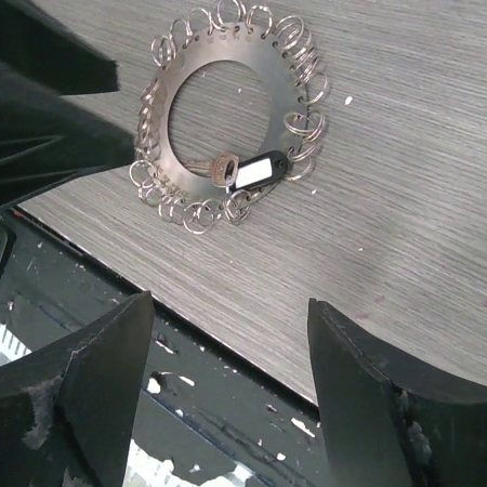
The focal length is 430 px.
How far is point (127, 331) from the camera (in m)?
0.120
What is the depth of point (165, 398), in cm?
33.6
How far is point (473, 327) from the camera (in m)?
0.242
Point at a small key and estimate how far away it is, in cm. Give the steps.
Position in the image: (263, 170)
Opposite edges: (235, 179), (289, 161)
Span in pixels = √((289 - 235)² + (179 - 161)²) = 57 px
Real span ≈ 4.1 cm
Distance = focal length × real span / span in pixels = 430 × 4.1 / 57 = 30.9 cm
